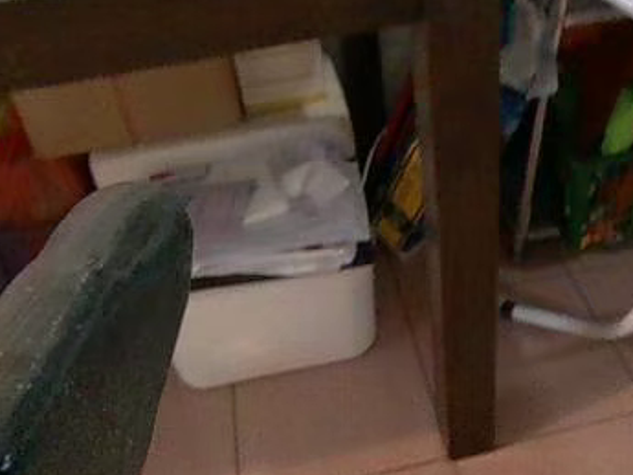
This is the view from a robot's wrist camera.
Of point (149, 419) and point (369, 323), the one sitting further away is point (369, 323).
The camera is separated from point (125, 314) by eight centimetres.
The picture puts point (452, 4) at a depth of fifty-six centimetres.
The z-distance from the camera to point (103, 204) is nine centimetres.
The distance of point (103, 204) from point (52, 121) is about one hundred four centimetres.
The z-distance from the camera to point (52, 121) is one hundred six centimetres.
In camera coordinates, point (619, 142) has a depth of one hundred two centimetres.
